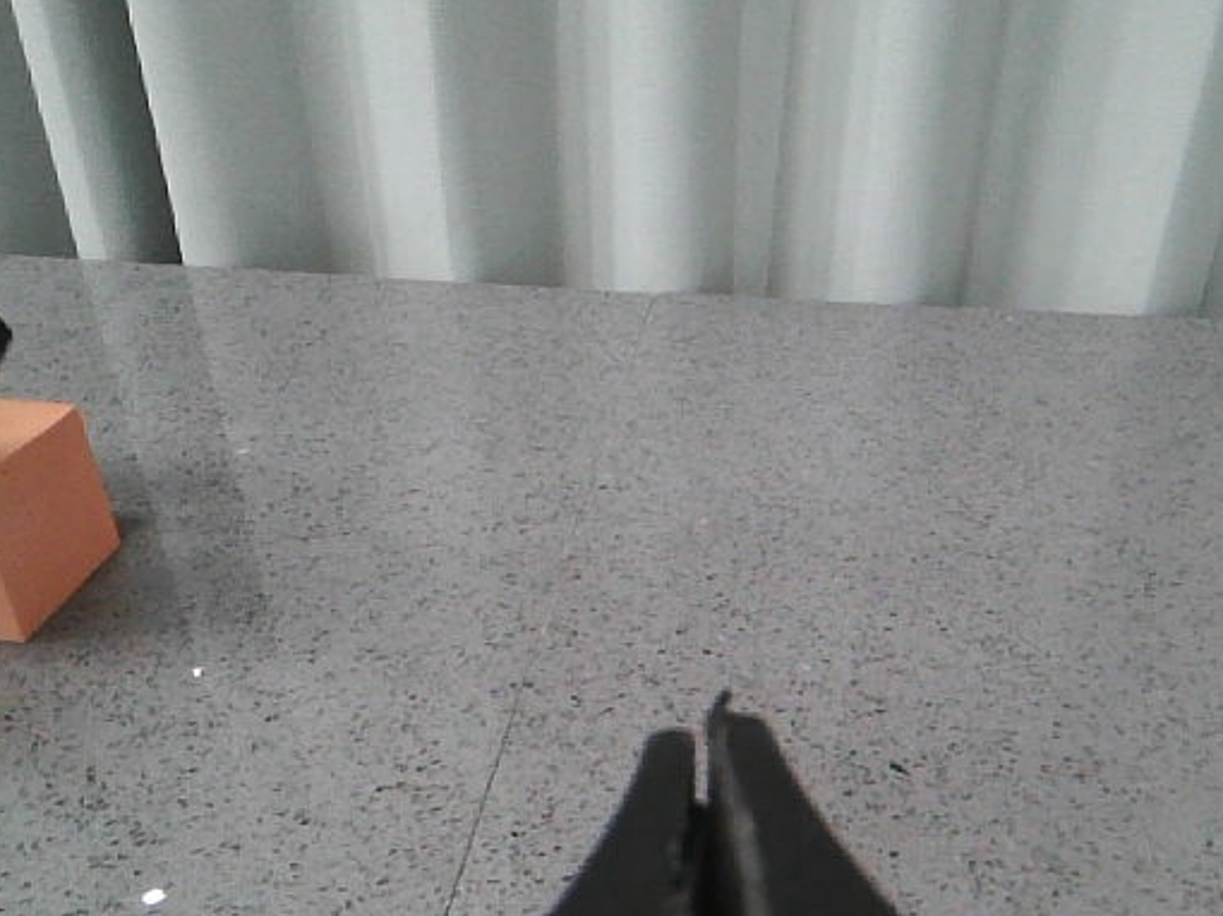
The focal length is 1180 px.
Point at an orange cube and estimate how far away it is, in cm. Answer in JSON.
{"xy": [8, 519], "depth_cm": 39.4}
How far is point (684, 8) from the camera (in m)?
0.59
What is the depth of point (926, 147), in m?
0.62
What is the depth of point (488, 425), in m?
0.54
